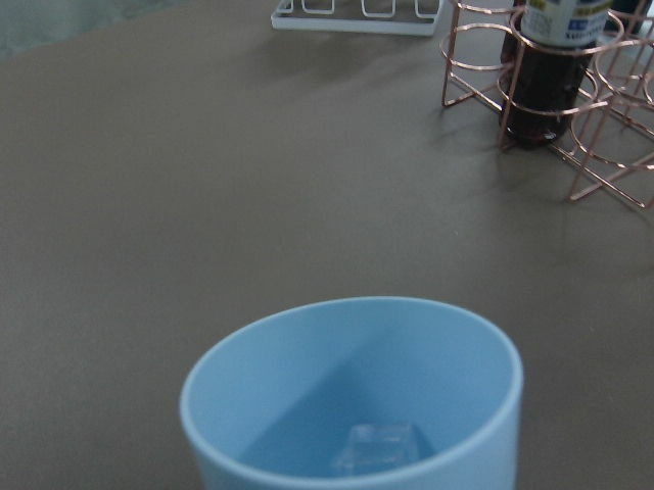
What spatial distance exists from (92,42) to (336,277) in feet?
1.882

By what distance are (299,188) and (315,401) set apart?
30.5 cm

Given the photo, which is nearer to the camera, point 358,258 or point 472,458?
point 472,458

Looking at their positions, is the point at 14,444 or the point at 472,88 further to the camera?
the point at 472,88

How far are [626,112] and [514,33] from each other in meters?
0.159

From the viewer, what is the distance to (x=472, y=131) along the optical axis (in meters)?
0.490

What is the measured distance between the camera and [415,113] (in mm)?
518

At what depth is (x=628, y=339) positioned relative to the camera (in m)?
0.336

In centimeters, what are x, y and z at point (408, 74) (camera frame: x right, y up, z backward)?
(9.6, 20.7, -56.6)

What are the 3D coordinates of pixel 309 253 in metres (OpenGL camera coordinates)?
(-0.016, -0.005, -0.413)

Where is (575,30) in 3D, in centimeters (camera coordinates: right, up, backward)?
(19.8, 17.4, -37.7)

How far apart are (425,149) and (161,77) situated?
36.5cm

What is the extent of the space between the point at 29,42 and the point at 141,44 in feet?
2.268

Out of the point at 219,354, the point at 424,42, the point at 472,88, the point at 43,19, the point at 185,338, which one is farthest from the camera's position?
the point at 43,19

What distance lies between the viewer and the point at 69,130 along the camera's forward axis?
56.7 cm

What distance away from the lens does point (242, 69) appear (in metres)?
0.609

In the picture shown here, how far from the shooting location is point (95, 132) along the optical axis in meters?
0.558

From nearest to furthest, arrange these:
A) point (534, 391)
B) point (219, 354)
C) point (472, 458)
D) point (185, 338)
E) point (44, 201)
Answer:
point (472, 458), point (219, 354), point (534, 391), point (185, 338), point (44, 201)

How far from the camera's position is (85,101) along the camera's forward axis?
1.977ft

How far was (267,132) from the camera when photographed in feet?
1.721

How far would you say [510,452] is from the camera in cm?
13.5

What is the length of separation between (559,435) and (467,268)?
13.7 centimetres
